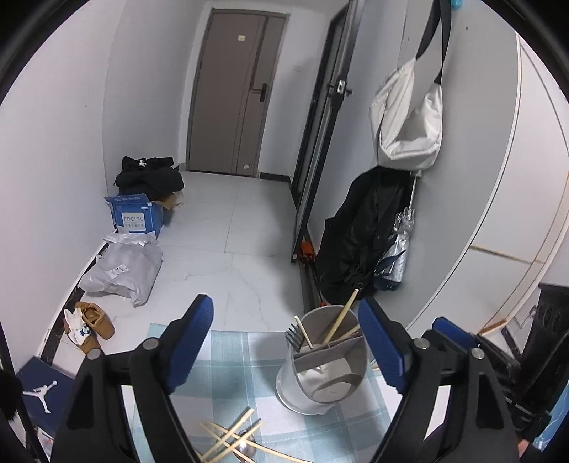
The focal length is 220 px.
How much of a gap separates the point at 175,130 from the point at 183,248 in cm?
147.0

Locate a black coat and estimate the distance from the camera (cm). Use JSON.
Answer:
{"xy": [363, 232], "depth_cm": 54.0}

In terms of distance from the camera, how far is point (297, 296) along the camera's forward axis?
43.12 inches

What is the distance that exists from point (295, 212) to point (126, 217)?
1.328 metres

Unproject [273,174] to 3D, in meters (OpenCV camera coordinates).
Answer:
(-0.123, -0.805, 2.469)

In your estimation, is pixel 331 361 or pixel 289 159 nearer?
pixel 331 361

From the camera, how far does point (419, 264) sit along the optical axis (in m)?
0.492

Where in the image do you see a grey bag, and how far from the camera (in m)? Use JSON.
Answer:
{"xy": [125, 267], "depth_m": 0.800}

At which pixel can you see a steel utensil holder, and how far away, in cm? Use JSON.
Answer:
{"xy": [322, 370], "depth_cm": 29.5}

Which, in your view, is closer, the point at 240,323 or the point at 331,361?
the point at 331,361

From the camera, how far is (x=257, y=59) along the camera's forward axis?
167.1 cm

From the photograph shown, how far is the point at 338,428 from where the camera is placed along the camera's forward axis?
0.267 m

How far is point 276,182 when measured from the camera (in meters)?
2.423

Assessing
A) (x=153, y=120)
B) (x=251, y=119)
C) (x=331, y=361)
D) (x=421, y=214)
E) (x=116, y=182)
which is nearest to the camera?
(x=331, y=361)

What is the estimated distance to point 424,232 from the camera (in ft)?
1.580

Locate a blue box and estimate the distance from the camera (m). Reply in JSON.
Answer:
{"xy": [137, 217], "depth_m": 1.074}

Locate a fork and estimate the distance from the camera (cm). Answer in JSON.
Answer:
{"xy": [295, 335], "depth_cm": 24.5}

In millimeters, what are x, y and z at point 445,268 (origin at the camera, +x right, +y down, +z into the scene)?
(369, 56, 401)

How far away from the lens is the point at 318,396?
234 millimetres

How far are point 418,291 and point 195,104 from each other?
2522 mm

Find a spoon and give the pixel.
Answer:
(245, 447)

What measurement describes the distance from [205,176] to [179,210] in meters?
0.814

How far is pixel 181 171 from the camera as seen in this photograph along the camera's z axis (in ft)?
7.376
